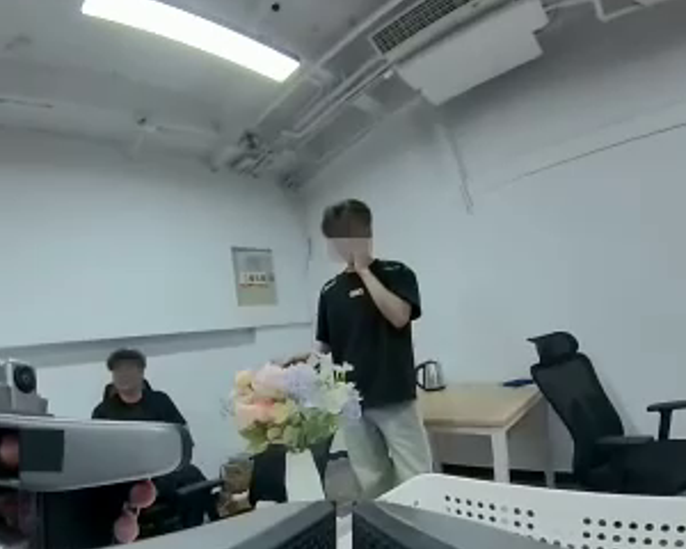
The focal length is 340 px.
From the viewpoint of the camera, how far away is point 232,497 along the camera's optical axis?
2.227 meters

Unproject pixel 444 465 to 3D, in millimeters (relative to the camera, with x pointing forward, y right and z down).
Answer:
(2525, 856, 1561)

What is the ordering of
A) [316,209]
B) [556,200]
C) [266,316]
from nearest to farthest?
1. [556,200]
2. [266,316]
3. [316,209]

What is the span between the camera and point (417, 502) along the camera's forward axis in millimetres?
375

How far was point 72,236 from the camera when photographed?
214.7 centimetres

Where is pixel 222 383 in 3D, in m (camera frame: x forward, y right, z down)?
(2.762, -1.033, 0.911)

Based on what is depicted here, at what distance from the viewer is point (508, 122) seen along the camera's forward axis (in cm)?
237.9

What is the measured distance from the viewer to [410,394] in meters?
1.395

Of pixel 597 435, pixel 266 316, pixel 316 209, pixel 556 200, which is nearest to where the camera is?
pixel 597 435

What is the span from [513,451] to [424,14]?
2913 mm

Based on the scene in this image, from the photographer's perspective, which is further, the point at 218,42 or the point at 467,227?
the point at 467,227

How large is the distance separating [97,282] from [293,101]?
7.041 feet

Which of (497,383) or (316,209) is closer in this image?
(497,383)

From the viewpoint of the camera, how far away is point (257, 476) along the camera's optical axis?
151.6cm

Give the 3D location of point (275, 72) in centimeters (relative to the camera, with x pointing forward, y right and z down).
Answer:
(199.3, -40.2, -124.1)

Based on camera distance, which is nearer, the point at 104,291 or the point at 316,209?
the point at 104,291

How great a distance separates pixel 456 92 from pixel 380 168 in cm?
97.2

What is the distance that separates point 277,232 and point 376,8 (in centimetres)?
215.6

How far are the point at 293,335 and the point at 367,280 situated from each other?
84.15 inches

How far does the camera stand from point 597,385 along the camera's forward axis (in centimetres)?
158.4

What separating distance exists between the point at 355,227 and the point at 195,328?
71.77 inches

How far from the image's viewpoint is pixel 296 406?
1.770 ft

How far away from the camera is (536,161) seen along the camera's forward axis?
2238mm
